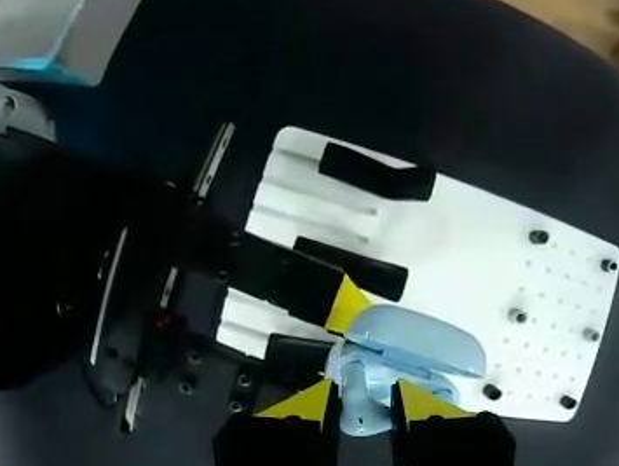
i need the depth for the spot at pixel (530, 28)
In cm, please. Reply in plain English.
Close to 24.9cm.
Say the depth of the spot at pixel (503, 58). In cm, please. Reply in plain English.
I'd estimate 24.8cm.
Camera distance of the spot at pixel (264, 124) (cm)? Reply in plain English.
About 25.1cm from the camera.
Would you say the spot at pixel (440, 0) is behind the spot at pixel (241, 287), depth-wise, from the camera's view?
Yes.
Judging from the image, how far is the spot at pixel (616, 341) from the spot at pixel (503, 58) (cm)? Reply in plain English.
Estimated: 26.9cm.
Tell me the distance from the viewpoint to the spot at pixel (363, 114). In cm, please. Reply in plain English.
Around 24.9cm.
depth from camera for the spot at pixel (616, 341)
In cm, please. Reply in plain English.
23.2cm.
The spot at pixel (440, 0) is how far from the spot at pixel (530, 28) (cm)? Reply in plain English.
They're about 8.7cm apart.
